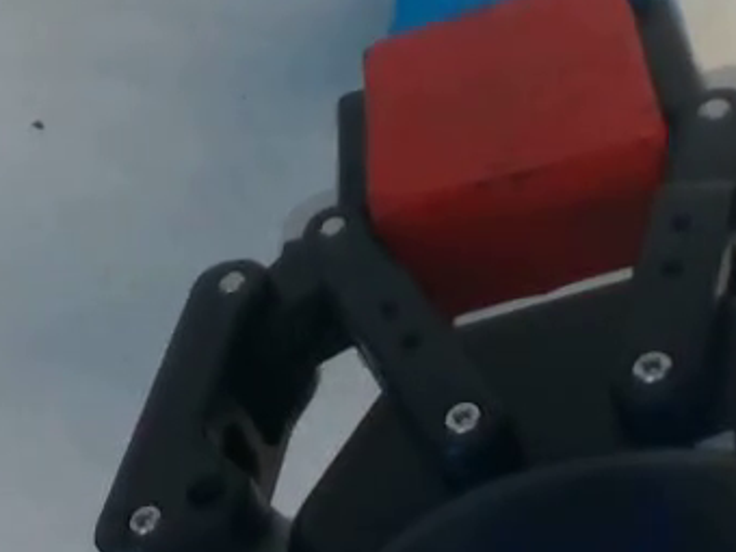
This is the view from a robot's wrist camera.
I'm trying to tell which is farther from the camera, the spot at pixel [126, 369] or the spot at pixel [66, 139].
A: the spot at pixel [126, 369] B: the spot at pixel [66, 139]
A

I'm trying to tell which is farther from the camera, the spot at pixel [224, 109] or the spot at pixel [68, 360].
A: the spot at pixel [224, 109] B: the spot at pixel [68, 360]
B

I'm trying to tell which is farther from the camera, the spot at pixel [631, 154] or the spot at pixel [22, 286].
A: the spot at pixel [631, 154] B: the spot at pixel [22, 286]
B

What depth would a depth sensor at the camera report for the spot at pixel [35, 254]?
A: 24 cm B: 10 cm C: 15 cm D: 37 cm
D

